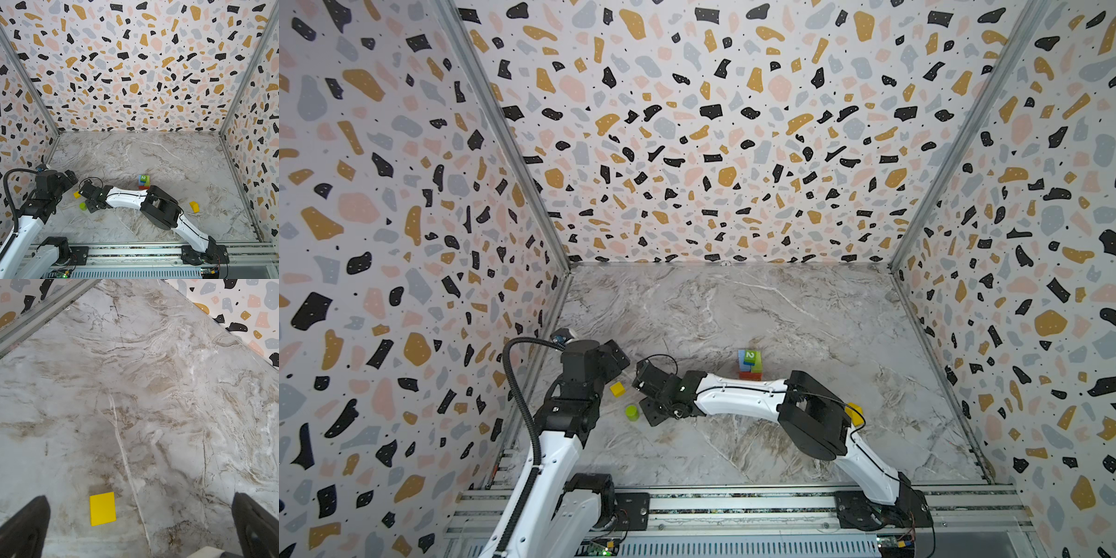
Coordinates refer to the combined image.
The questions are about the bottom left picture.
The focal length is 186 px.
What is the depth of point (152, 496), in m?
0.266
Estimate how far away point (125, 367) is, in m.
0.335
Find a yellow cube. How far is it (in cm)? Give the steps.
Location: (102, 509)
Edges: (90, 510), (115, 507)
Size in pixels = √((115 - 90)² + (510 - 507)²) = 25 px
Actual size ≈ 3.0 cm
Depth = focal length · actual size / size in pixels = 186 · 3.0 / 25 = 22.3 cm
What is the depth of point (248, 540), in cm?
8.1
